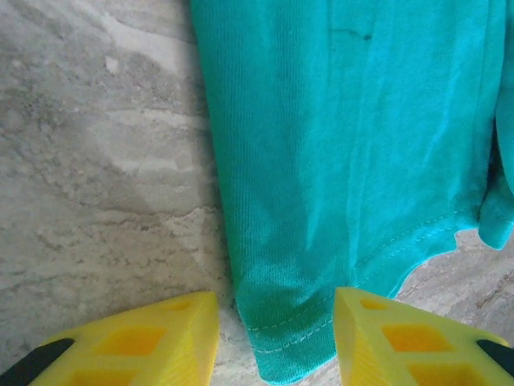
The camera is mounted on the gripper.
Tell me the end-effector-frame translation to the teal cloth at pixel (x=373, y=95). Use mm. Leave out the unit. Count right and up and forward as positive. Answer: [+29, +50, +32]
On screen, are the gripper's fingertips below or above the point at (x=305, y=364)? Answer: above
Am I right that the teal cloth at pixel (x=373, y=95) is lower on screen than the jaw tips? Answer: no
